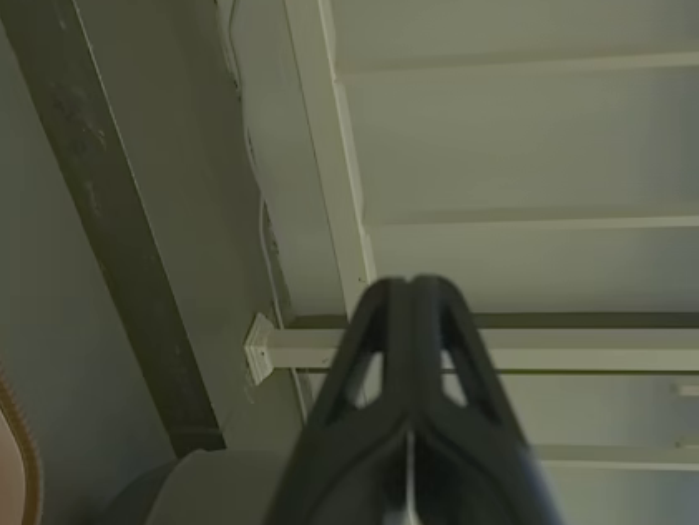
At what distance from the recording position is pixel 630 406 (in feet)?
3.88

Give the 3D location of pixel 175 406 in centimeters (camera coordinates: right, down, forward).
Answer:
(-21.2, 17.5, 99.9)

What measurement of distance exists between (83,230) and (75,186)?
5.1cm

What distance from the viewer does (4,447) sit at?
0.54 m

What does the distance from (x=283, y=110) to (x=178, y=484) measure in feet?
1.74

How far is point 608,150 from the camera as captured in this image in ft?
3.31

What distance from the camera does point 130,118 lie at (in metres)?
0.81

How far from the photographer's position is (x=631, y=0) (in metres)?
0.95

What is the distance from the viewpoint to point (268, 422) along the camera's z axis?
118.0cm

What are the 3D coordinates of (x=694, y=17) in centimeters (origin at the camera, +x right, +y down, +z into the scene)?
(41.3, -29.4, 94.7)

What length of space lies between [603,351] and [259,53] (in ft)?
1.94

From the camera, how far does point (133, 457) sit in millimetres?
947

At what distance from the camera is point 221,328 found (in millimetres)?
1026

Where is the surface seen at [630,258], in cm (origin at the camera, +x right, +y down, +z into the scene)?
(38.1, -0.7, 108.3)

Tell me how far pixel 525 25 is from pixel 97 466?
71.4cm

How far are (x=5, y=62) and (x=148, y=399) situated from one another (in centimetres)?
42.8

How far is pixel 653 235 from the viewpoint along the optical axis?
1.07 m
